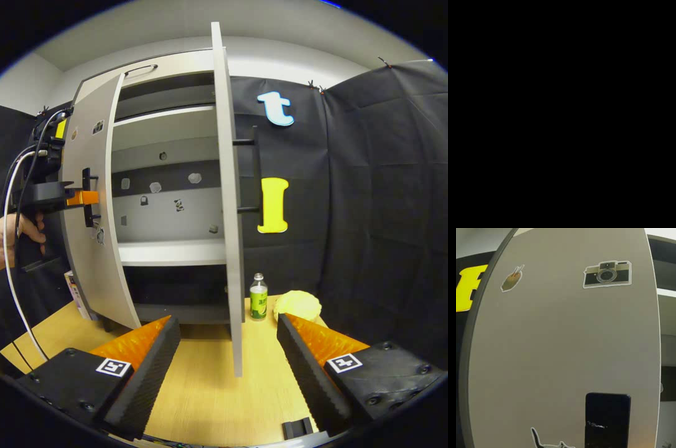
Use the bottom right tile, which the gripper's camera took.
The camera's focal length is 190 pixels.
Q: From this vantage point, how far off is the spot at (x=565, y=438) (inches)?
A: 5.6 in
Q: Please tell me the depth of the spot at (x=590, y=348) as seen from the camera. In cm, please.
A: 16.5 cm
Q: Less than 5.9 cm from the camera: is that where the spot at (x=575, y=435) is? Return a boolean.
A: false
